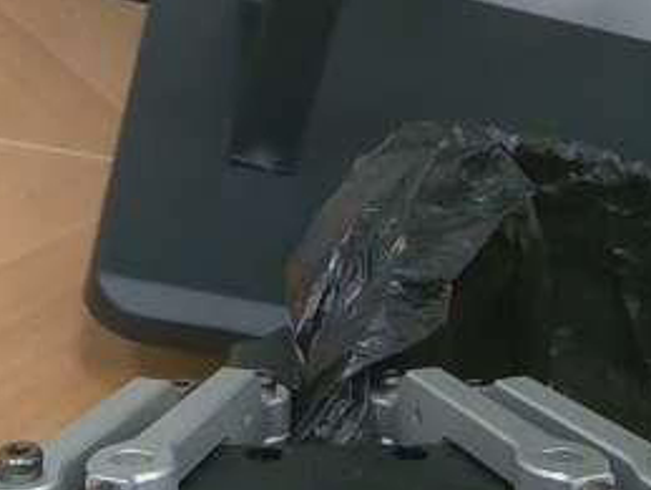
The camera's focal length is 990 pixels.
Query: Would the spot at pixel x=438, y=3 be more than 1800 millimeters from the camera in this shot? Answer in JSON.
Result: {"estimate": false}
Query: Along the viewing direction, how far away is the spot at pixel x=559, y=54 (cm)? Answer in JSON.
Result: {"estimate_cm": 83}
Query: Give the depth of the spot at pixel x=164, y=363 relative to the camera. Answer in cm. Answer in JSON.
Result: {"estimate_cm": 59}
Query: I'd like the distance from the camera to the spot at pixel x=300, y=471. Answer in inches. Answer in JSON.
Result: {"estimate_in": 6}
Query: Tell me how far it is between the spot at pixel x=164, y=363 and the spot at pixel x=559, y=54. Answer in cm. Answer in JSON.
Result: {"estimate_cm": 44}
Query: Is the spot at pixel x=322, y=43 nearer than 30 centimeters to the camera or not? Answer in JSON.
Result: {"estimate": false}
